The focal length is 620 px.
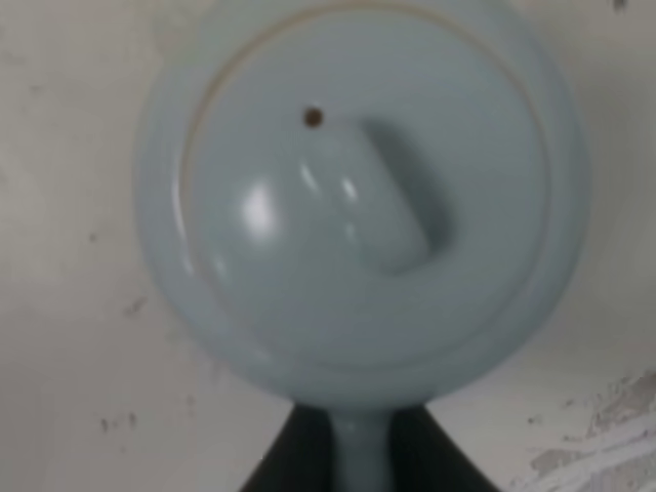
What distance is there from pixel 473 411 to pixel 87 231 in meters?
0.15

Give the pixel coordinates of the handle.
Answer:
(359,451)

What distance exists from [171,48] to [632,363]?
197mm

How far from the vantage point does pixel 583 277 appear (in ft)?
0.73

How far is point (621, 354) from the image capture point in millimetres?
223

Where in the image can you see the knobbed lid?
[364, 196]

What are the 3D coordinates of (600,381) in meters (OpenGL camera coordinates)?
(0.098, -0.047, -0.224)

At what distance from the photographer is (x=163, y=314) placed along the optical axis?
0.22m

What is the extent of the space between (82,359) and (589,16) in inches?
8.44

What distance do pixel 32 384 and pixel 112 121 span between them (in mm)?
99

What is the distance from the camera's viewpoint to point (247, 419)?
22.7 cm

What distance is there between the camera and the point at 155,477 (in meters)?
0.23

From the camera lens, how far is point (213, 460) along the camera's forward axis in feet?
0.75

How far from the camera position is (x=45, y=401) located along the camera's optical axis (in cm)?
22.5

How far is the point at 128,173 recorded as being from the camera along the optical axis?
21.8 centimetres

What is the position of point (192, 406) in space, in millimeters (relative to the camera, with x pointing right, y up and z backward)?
(-49, -57, -226)
